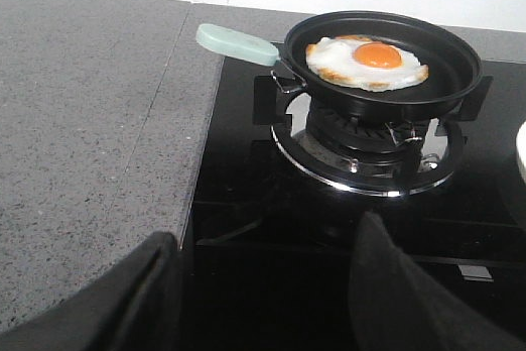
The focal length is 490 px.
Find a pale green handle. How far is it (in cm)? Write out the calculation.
Position in the image: (223, 41)
Endpoints: (197, 34), (279, 56)
Apparent size = √((279 - 197)² + (56 - 34)²) = 85 px
Real size ≈ 6.2 cm
Distance from the camera = focal length · real size / apparent size = 490 · 6.2 / 85 = 35.7 cm
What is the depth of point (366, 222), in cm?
12.4
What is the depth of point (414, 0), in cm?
66.4
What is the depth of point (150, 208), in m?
0.379
